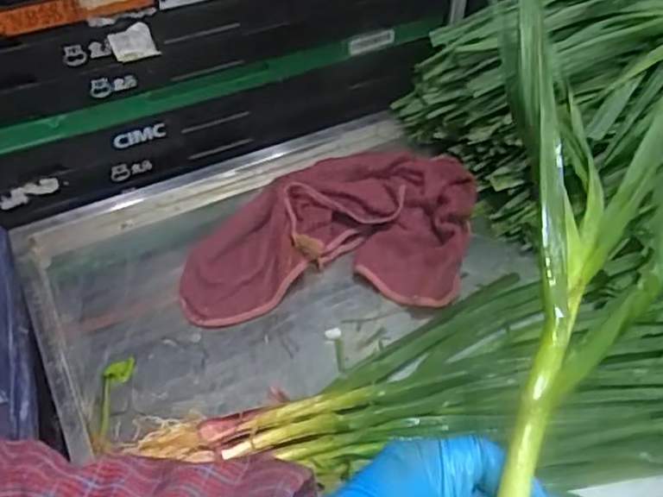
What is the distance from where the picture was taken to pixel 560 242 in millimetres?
367

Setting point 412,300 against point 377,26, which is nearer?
point 412,300

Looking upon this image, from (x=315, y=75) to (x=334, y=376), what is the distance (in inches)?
14.04

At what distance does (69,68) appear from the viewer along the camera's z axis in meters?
0.67

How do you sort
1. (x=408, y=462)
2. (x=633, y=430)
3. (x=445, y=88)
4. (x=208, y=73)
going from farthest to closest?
1. (x=445, y=88)
2. (x=208, y=73)
3. (x=633, y=430)
4. (x=408, y=462)

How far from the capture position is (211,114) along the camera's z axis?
77.2cm

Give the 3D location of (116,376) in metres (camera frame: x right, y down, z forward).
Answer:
(-0.196, 0.117, 0.629)

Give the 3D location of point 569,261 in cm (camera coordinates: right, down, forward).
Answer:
(12.6, 0.7, 36.6)

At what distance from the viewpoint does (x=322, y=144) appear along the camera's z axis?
0.83 m

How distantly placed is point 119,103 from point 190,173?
11.4 cm

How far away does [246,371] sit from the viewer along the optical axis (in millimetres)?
641

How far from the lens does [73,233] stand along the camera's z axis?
74.5 cm

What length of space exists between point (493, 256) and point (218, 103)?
0.34 meters

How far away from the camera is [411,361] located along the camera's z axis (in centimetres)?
64.3

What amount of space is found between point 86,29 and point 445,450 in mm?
515

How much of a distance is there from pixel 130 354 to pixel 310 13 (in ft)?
1.31

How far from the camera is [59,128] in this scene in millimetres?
704

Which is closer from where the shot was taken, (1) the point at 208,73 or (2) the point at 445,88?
(1) the point at 208,73

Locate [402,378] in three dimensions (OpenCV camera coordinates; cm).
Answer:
(6.5, 11.8, 62.7)

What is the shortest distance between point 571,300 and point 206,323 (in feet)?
1.32

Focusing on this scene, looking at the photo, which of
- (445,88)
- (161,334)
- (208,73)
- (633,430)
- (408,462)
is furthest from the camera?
(445,88)

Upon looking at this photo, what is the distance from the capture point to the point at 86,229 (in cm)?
74.8
